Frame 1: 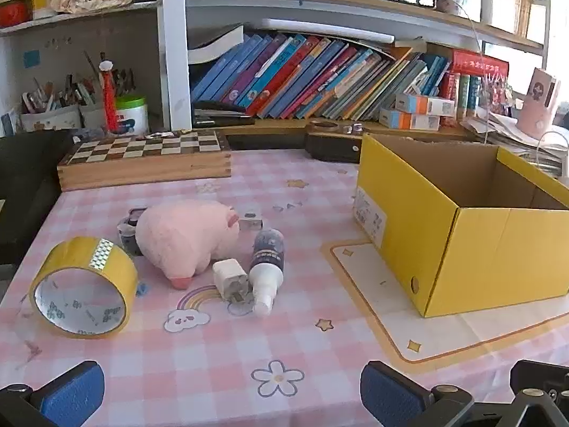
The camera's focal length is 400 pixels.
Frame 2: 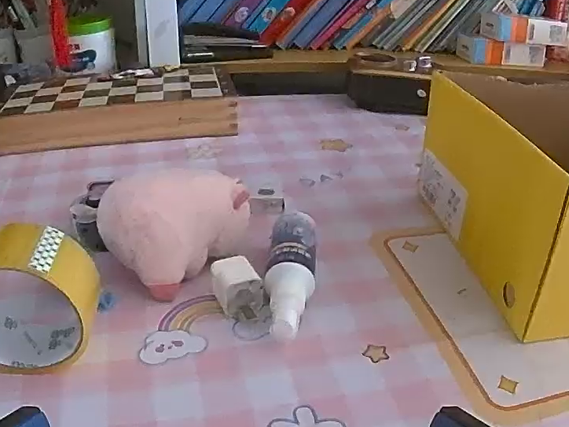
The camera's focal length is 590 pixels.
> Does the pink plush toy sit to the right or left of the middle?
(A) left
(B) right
A
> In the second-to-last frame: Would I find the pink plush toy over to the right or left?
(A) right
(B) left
B
